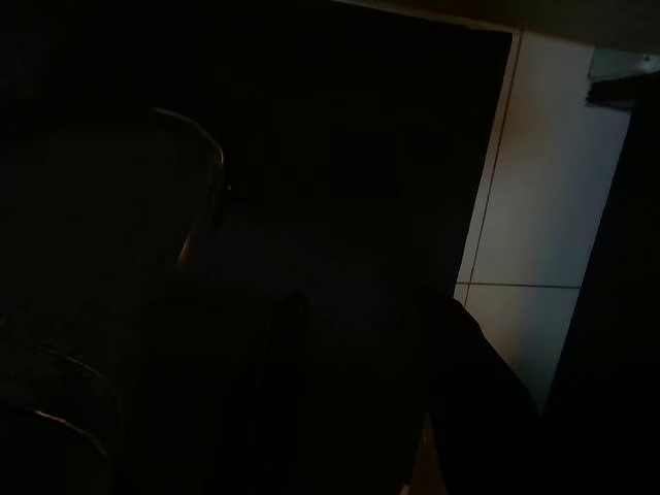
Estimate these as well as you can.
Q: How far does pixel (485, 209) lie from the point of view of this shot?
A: About 64.5 cm
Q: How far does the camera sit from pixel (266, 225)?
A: About 56.4 cm
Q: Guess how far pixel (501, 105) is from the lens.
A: About 60.5 cm
